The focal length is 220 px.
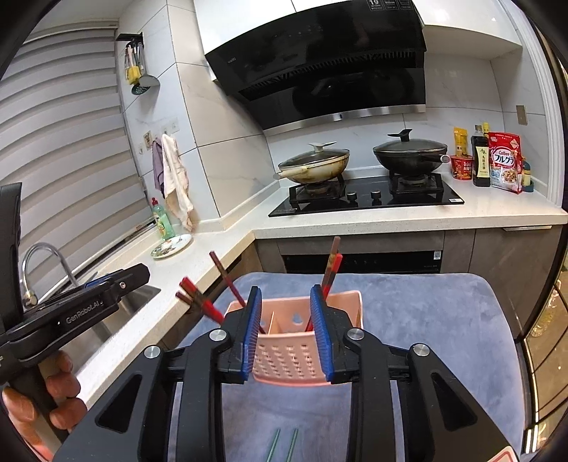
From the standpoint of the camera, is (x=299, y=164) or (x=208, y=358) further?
(x=299, y=164)

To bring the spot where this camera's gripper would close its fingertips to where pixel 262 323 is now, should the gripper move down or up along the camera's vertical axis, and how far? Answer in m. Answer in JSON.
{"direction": "down", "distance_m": 0.094}

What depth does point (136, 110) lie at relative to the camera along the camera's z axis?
76.0cm

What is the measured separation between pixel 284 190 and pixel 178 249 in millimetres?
693

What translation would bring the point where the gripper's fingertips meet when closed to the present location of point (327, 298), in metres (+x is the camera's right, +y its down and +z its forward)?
(0.055, 0.043, 0.156)

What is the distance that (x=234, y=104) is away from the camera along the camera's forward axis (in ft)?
3.09

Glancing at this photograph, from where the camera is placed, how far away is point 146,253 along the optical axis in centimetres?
91.1

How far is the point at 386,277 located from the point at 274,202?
72.1 cm

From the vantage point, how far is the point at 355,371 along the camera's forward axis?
0.209ft

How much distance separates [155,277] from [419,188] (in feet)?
3.40

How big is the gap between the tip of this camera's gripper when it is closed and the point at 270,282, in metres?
0.47

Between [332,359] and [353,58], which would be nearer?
[332,359]

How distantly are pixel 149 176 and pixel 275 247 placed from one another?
739 millimetres

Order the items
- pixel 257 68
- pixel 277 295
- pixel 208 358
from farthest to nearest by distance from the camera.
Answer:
1. pixel 257 68
2. pixel 277 295
3. pixel 208 358

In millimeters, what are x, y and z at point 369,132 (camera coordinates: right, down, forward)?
(443, -560, 1001)

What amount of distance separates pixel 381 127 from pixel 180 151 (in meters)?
0.97

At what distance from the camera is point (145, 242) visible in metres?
0.96

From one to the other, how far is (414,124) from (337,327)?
1200mm

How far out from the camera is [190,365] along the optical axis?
0.200 ft

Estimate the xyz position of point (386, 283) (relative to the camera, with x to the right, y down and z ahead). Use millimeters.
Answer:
(235, 103, 470)

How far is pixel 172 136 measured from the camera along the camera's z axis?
759 millimetres

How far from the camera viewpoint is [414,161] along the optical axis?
0.65 meters

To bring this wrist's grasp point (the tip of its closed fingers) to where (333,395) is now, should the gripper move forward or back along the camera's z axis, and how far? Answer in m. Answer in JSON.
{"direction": "forward", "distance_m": 0.144}

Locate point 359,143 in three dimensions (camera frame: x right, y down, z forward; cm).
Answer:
(39.7, -50.8, 105.3)

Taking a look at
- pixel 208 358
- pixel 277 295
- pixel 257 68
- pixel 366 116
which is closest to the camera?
pixel 208 358

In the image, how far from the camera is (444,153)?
2.028 feet

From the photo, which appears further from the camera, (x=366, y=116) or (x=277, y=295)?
(x=366, y=116)
